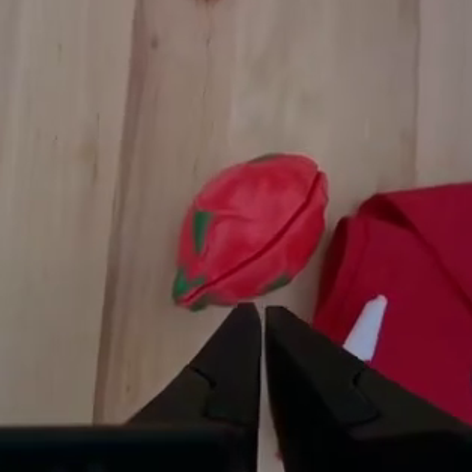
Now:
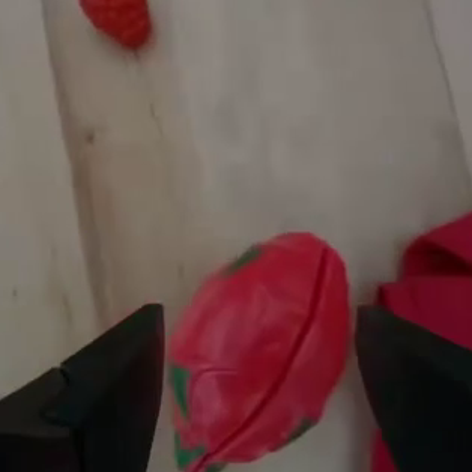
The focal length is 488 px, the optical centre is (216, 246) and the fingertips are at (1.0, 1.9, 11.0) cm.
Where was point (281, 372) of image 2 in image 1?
[276, 236]
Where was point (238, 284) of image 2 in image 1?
[256, 172]
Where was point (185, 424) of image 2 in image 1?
[195, 257]
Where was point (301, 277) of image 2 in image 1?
[300, 182]
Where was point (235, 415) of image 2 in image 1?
[235, 257]
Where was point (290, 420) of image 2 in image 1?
[276, 269]
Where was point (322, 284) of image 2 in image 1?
[313, 192]
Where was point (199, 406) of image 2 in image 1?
[213, 242]
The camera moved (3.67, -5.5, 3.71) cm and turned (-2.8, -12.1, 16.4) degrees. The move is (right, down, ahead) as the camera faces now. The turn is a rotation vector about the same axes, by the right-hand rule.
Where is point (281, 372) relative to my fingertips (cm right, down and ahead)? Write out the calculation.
Match in image 1: (276, 236)
Lens distortion: small
With the camera's turn undone = (276, 236) rotated by (2.8, 12.1, -16.4) degrees = (375, 179)
Disparity in y = 179 - 372 = -193 px
Pixels from centre = 179 - 246 = -67 px
Depth = (focal length · move down - pixels from centre · move ahead) / disparity = (488 · (-5.5) - (-67) · 3.71) / (-193) = (-2684 - (-248.57)) / (-193) = -2435.43 / (-193) = 12.6 cm
Right of the camera = (x - centre x) · depth / focal length = (281 - 216) · 12.6 / 488 = 1.7 cm
Down from the camera = (y - centre y) · depth / focal length = (372 - 246) · 12.6 / 488 = 3.3 cm
From the fingertips = (right, down, depth) - fingertips = (1.7, 3.3, 12.6) - (1.0, 1.9, 11.0) = (0.7, 1.4, 1.6) cm
Would the fingertips close on that exact spot? no
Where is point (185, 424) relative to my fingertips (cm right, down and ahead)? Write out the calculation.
Match in image 1: (195, 257)
Lens distortion: small
With the camera's turn undone = (195, 257) rotated by (2.8, 12.1, -16.4) degrees = (298, 224)
Disparity in y = 224 - 424 = -200 px
Pixels from centre = 224 - 246 = -22 px
Depth = (focal length · move down - pixels from centre · move ahead) / disparity = (488 · (-5.5) - (-22) · 3.71) / (-200) = (-2684 - (-81.62)) / (-200) = -2602.38 / (-200) = 13.0 cm
Right of the camera = (x - centre x) · depth / focal length = (185 - 216) · 13.0 / 488 = -0.8 cm
Down from the camera = (y - centre y) · depth / focal length = (424 - 246) · 13.0 / 488 = 4.7 cm
From the fingertips = (right, down, depth) - fingertips = (-0.8, 4.7, 13.0) - (1.0, 1.9, 11.0) = (-1.8, 2.8, 2.0) cm
Would the fingertips close on that exact spot? no
